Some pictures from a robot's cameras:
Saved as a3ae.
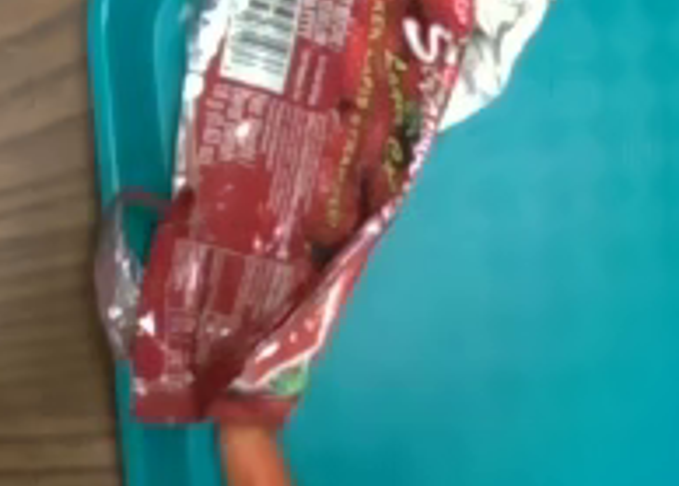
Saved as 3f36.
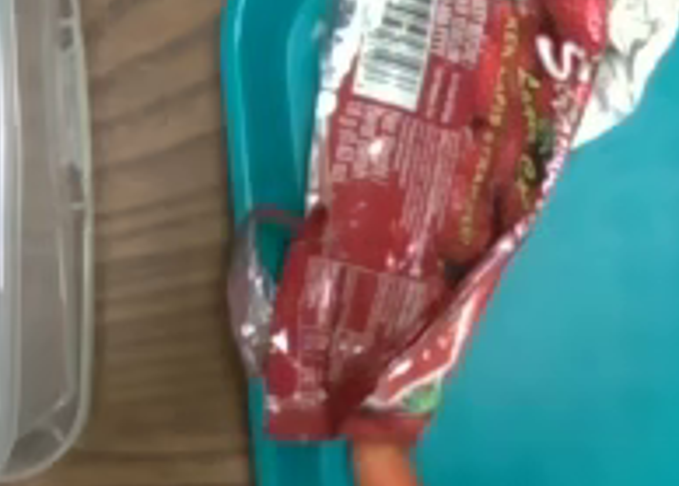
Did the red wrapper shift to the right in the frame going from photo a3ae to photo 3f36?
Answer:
yes
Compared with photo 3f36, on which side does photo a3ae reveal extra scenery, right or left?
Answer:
right
